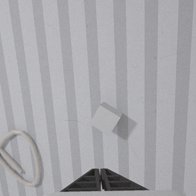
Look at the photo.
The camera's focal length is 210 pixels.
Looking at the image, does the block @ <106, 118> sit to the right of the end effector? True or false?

True.

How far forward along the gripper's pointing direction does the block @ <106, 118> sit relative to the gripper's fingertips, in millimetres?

About 86 mm.

